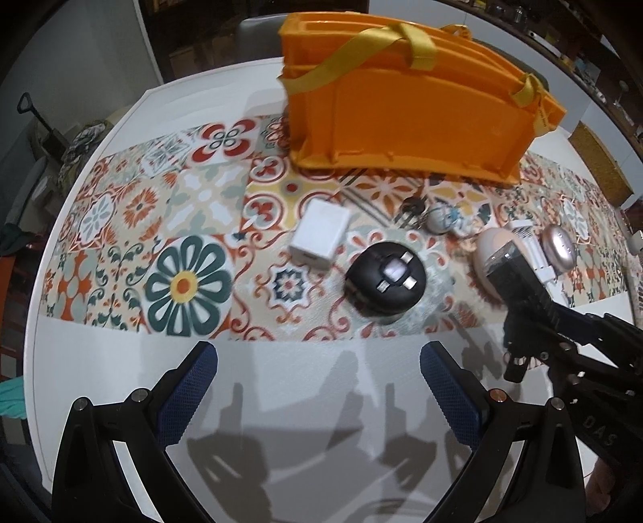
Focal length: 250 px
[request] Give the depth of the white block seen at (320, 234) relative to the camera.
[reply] Close to 18.4 cm.
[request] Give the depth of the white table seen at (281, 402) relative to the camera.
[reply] Close to 15.8 cm.
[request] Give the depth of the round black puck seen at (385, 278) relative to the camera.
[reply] Close to 16.6 cm.
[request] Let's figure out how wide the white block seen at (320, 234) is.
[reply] About 3.7 cm across.
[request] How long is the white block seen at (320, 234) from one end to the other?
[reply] That's around 5.3 cm.
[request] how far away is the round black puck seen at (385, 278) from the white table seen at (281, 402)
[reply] Around 11.4 cm, point to point.
